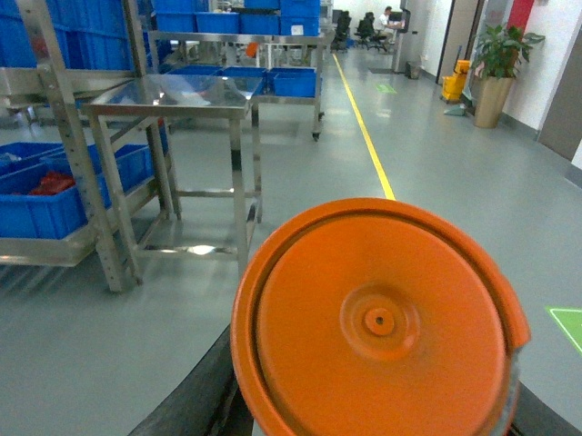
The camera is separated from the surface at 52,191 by 147.8 centimeters.
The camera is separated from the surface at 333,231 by 6.7 centimeters.
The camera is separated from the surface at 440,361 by 6.6 centimeters.
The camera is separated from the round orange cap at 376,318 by 6.7 centimeters.
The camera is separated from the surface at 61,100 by 110.4 centimeters.
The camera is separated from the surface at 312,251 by 6.7 centimeters.
